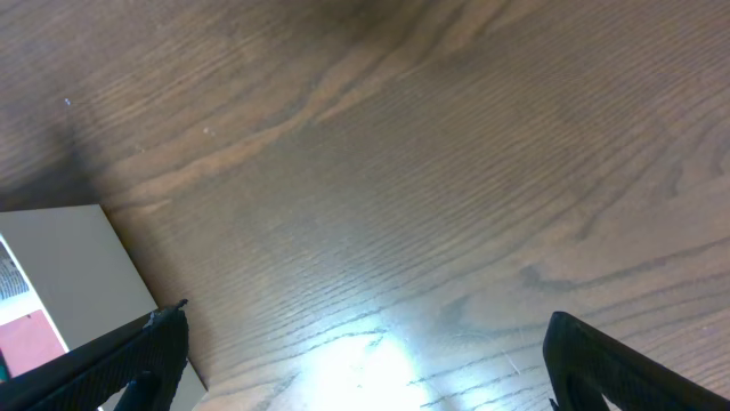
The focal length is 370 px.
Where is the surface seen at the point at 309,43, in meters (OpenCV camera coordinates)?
(-0.042, -0.130, 0.299)

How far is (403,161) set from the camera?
30.0cm

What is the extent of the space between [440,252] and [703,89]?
236mm

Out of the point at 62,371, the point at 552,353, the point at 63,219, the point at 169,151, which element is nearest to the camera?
the point at 62,371

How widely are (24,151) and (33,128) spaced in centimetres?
2.2

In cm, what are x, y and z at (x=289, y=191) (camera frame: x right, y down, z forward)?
(-6.0, -1.1, 30.8)

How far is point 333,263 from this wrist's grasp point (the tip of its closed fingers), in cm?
21.5

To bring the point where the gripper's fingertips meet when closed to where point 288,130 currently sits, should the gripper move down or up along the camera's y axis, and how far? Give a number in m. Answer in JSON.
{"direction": "up", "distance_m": 0.095}

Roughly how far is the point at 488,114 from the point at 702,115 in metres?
0.162

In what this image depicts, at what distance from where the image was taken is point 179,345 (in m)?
0.093

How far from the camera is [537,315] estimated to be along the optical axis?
300 mm

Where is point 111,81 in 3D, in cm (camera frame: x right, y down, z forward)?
(-21.3, -10.4, 31.2)

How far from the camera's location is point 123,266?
30.6 centimetres

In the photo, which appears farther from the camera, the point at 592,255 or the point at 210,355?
the point at 210,355

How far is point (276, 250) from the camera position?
12.25 inches

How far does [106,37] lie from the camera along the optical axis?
31.0cm

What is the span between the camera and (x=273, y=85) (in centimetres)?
30.3

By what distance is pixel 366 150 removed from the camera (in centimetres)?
30.1

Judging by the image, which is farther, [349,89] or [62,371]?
[349,89]

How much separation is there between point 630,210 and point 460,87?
16.6 centimetres

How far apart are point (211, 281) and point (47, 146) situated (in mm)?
186

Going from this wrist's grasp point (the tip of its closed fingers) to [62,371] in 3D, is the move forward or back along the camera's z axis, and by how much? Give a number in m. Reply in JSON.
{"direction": "back", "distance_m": 0.035}

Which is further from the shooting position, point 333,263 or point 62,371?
point 333,263

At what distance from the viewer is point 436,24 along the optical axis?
29.2cm

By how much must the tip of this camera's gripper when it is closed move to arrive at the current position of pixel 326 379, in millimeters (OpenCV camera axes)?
(-30, 115, 220)

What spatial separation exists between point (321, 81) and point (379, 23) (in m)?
0.065

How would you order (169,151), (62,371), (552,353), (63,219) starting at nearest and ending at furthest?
(62,371), (552,353), (63,219), (169,151)
